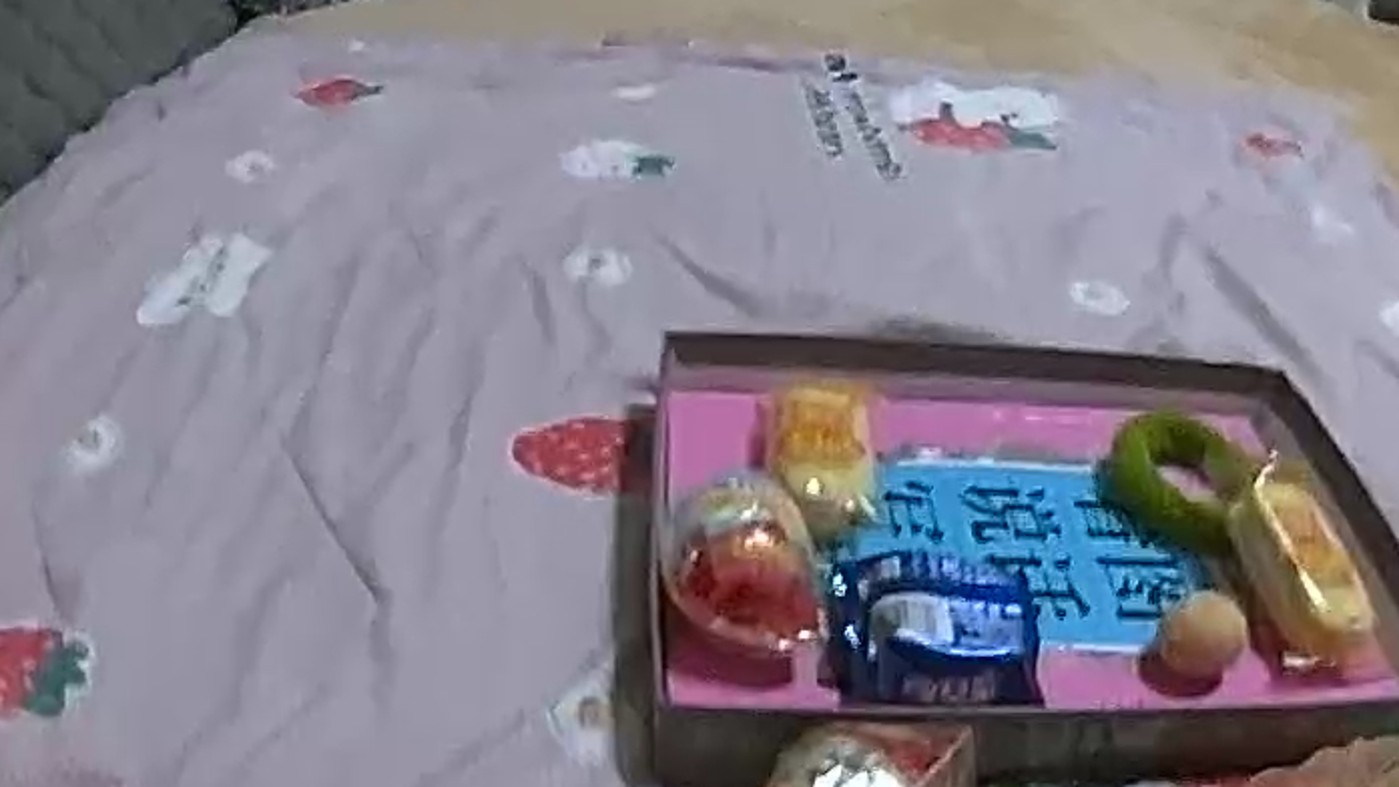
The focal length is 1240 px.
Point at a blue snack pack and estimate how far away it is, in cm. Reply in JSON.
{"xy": [930, 629], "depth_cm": 41.8}
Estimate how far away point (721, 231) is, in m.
0.68
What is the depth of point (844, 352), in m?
0.56
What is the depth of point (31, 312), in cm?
56.6
